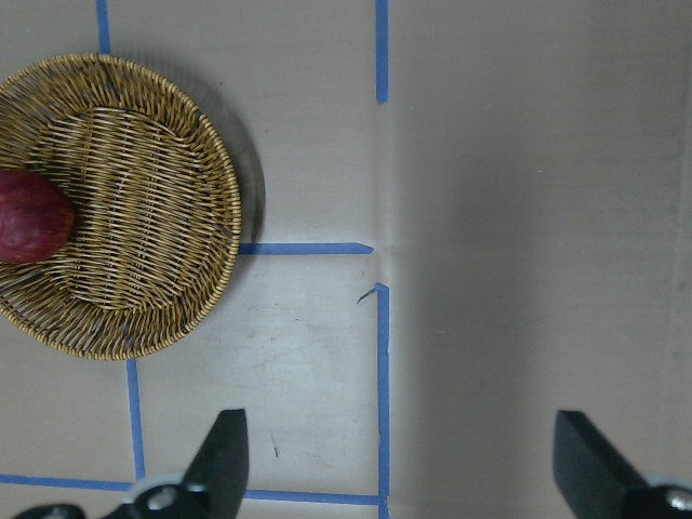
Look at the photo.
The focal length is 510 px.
range to the spot at (303, 503): 48.7 centimetres.
less depth (the spot at (604, 468) vs the spot at (346, 58)): The spot at (604, 468).
the spot at (346, 58) → the spot at (97, 248) length: 27.2 centimetres.
depth of the spot at (397, 163): 41.6 centimetres.
measured distance the spot at (397, 163) to the spot at (291, 157): 8.9 centimetres.
the spot at (291, 157) range from camera: 42.3 centimetres.
measured depth of the spot at (97, 248): 44.9 centimetres.
the spot at (403, 254) observed depth: 43.2 centimetres.
